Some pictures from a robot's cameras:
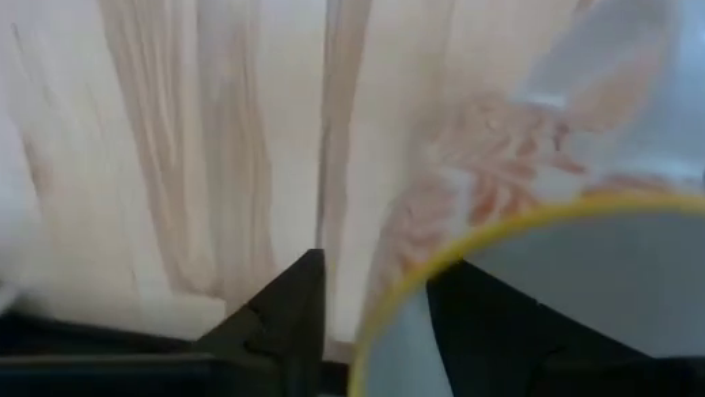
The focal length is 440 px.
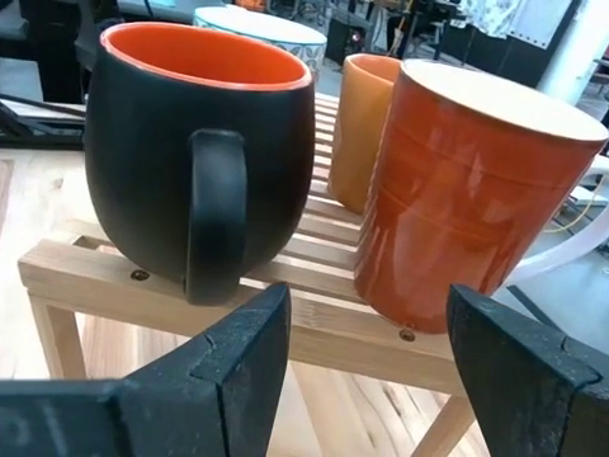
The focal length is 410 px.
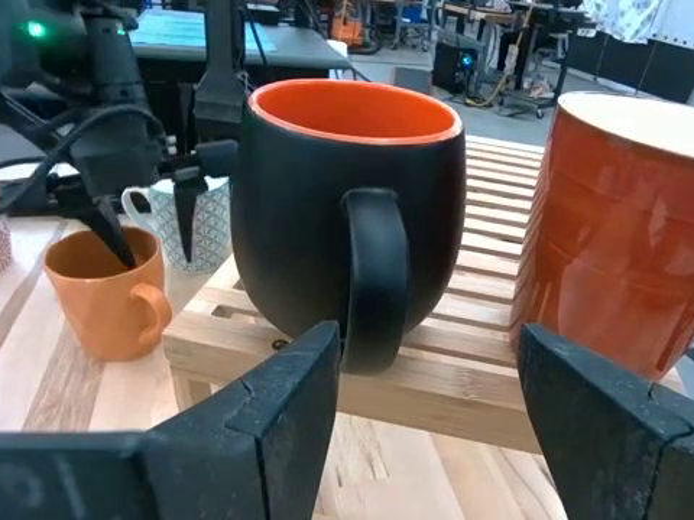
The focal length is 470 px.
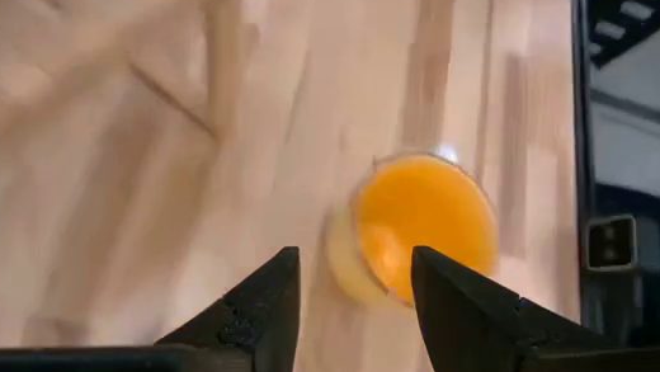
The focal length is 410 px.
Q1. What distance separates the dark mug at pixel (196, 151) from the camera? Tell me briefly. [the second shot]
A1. Maybe 5.8 in.

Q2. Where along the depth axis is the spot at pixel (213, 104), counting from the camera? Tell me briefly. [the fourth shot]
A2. 13.2 in, roughly.

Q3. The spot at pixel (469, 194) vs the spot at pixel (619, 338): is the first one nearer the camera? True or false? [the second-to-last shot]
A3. False

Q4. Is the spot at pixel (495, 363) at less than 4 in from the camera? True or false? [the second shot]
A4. True

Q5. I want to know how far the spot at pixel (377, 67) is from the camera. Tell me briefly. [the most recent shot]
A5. Close to 15.3 in.

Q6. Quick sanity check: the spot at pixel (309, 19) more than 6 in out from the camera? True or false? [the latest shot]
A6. True

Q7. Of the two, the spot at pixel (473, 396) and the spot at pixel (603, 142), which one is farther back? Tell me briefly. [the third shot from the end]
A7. The spot at pixel (603, 142) is more distant.

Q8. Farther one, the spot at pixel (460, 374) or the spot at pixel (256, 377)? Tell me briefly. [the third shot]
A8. The spot at pixel (460, 374), it's more distant.

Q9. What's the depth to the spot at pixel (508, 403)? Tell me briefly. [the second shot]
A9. I'd say 2.9 in.

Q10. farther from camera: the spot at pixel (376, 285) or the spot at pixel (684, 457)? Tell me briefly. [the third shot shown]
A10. The spot at pixel (376, 285) is more distant.

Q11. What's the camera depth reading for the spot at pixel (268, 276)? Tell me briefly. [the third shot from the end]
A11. About 9.4 in from the camera.

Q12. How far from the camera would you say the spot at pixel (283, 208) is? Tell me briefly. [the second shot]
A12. The camera is 7.6 in from the spot at pixel (283, 208).

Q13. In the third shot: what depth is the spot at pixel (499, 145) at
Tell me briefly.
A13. It's about 20.2 in away.

